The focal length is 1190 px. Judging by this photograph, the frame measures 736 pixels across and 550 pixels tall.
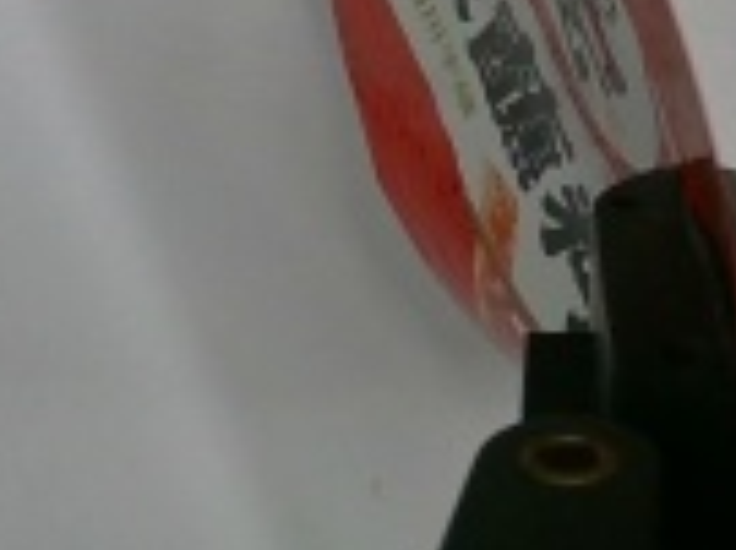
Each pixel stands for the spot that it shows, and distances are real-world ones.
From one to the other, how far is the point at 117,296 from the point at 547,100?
0.547 feet

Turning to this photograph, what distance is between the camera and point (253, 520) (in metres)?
0.29

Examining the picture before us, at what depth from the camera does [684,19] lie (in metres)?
0.30

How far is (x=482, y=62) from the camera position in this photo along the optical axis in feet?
0.54

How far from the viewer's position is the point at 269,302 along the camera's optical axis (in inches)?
11.50

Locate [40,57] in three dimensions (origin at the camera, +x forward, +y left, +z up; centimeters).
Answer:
(29.4, 7.5, 5.2)

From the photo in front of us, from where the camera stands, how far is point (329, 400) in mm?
291

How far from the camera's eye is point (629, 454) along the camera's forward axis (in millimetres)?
71

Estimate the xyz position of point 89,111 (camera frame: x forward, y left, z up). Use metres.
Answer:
(0.293, 0.063, 0.039)

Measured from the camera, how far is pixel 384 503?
0.951 feet

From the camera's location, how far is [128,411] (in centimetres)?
28.9

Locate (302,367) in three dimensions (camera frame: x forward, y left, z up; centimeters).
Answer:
(29.1, 1.4, -2.2)

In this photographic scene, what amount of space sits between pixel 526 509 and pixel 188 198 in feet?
0.76

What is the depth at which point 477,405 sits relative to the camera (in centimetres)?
29.2

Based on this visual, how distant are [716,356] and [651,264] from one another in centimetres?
1.4
